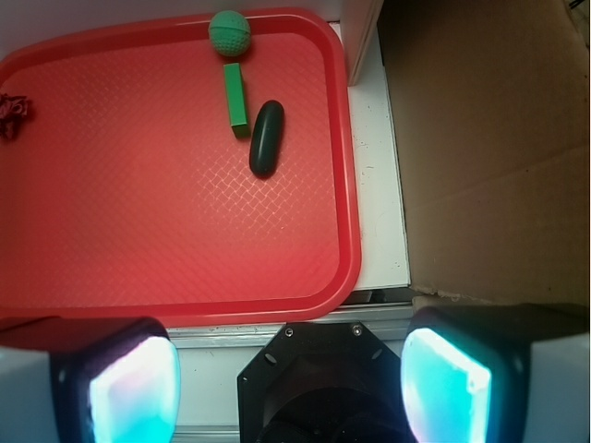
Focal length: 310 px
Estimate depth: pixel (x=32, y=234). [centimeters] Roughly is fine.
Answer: 29
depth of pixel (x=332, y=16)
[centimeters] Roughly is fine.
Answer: 30
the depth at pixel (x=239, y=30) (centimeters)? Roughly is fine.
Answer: 28
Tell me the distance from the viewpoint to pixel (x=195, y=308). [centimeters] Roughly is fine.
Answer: 29
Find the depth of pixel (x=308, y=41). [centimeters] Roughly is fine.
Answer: 31
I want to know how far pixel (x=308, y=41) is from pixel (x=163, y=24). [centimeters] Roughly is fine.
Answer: 15
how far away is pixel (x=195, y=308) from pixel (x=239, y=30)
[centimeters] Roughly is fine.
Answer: 27
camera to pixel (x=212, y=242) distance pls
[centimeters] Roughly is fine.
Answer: 30
